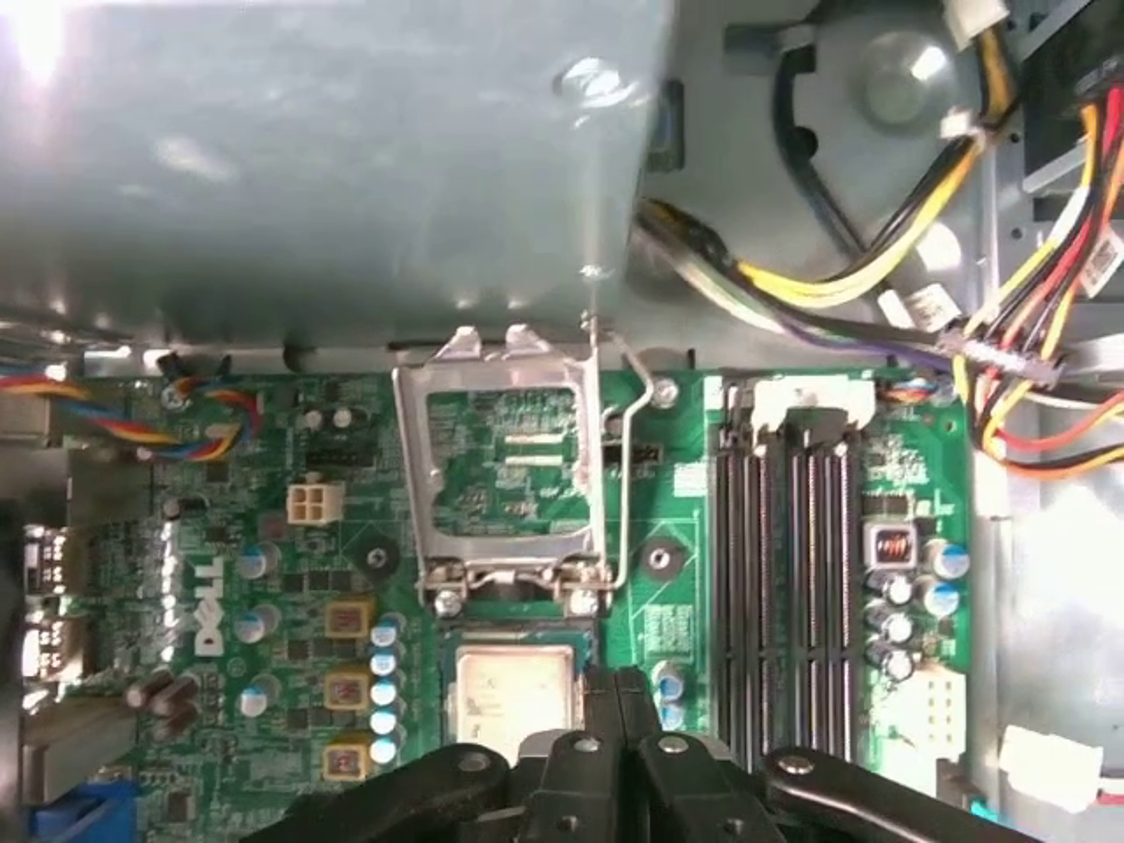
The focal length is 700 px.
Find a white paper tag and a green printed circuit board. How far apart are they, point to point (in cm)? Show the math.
White paper tag: pixel (935, 308), depth ~ 19.0 cm
Green printed circuit board: pixel (313, 668), depth ~ 18.6 cm
Offset across the image ~ 19.5 cm
Depth offset = 19.0 - 18.6 = 0.4 cm
Distance = sqrt(offset across the image**2 + depth offset**2) = sqrt(19.5**2 + 0.4**2) = 19.5 cm
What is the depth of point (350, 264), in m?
0.110
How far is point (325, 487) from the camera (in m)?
0.175
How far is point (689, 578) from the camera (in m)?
0.183
